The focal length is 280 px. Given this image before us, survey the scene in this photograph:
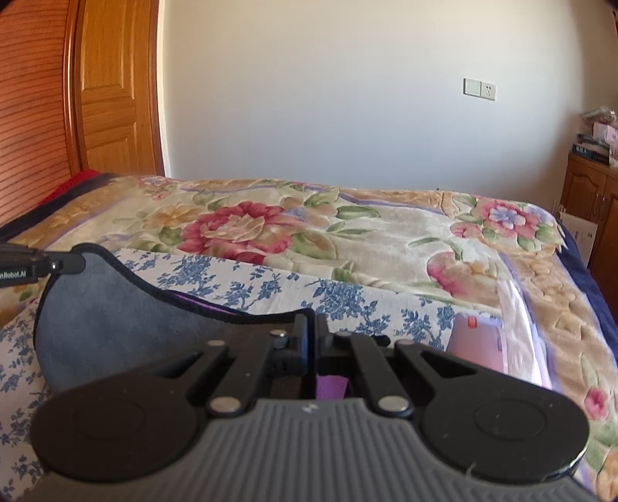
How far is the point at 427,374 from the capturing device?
65 mm

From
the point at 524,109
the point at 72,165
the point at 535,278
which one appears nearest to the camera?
the point at 535,278

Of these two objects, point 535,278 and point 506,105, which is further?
point 506,105

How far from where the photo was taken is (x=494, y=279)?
39.6 centimetres

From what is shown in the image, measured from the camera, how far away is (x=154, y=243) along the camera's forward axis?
49.3 cm

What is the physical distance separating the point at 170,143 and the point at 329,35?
126.3cm

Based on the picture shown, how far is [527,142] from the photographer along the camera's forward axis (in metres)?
1.069

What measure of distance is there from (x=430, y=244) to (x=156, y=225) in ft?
1.983

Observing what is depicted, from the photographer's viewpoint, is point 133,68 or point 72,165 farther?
point 133,68

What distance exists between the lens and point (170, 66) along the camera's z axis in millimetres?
1432

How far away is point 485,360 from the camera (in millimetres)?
175

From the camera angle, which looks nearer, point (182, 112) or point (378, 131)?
point (378, 131)

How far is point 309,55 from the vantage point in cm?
122.6

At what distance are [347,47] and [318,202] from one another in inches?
40.81

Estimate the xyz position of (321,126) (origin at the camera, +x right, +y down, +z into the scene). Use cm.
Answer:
(5.9, -66.4, 140.2)

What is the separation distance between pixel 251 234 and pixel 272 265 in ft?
0.524

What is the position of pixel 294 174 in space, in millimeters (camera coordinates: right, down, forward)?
(-90, -443, 1577)

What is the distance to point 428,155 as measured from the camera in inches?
51.15

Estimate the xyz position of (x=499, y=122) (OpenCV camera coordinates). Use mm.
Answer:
(938, -649, 1088)

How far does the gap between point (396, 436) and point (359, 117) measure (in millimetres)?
1485

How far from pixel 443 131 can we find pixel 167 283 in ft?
4.489

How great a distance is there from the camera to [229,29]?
4.055 feet

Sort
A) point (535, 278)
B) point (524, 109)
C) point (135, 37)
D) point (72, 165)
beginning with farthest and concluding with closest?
1. point (135, 37)
2. point (524, 109)
3. point (72, 165)
4. point (535, 278)
